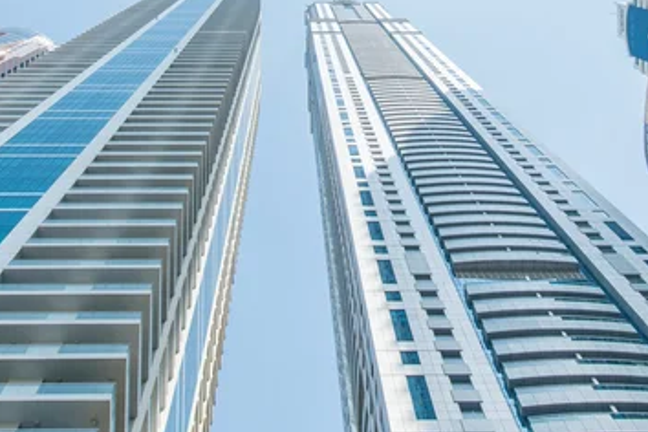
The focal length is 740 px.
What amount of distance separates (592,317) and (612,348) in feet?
20.8

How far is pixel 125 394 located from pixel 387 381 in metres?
22.9

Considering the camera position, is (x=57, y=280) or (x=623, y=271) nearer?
(x=57, y=280)

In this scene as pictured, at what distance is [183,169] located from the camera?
6801 cm

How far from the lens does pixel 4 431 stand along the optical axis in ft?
108

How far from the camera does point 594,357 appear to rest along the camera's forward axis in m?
57.7

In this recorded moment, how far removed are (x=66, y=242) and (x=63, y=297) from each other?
31.1 ft

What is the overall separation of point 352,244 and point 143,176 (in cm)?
2331

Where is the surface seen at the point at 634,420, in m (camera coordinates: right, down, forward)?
(21.46, 14.15, 49.45)

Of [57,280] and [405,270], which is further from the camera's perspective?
[405,270]

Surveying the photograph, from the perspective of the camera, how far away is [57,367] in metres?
36.2

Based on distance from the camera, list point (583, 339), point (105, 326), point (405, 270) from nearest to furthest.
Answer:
point (105, 326)
point (583, 339)
point (405, 270)

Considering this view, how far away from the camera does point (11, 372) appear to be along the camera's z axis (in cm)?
3654

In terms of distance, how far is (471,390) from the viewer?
2099 inches

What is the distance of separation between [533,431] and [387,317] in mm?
17954

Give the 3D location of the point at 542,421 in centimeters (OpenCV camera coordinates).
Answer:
(1504, 1418, 4972)

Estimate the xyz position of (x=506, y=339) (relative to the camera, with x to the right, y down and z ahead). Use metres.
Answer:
(15.05, 10.22, 60.02)

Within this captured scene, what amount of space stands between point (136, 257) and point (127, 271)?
3.57 meters

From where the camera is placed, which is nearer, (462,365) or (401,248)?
(462,365)

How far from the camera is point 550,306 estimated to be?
64376 millimetres

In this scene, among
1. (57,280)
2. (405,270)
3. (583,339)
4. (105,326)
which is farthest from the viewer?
(405,270)

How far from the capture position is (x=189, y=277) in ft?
218

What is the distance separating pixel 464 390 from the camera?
53244 millimetres
